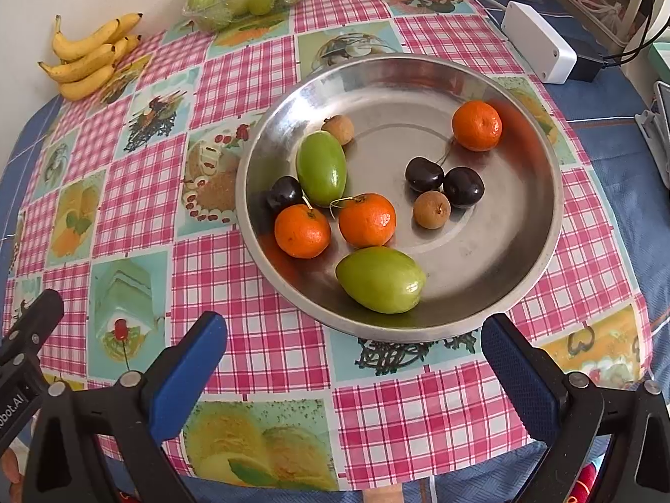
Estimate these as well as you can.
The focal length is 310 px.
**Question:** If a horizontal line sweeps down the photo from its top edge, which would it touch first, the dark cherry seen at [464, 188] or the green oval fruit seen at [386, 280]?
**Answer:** The dark cherry.

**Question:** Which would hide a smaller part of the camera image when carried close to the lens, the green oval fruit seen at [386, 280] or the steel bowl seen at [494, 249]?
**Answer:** The green oval fruit.

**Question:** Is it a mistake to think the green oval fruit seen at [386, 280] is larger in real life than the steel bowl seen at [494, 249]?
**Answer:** Yes.

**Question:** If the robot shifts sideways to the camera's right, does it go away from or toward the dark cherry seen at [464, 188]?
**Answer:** Toward.

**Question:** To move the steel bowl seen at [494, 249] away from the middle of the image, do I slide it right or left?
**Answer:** Right.

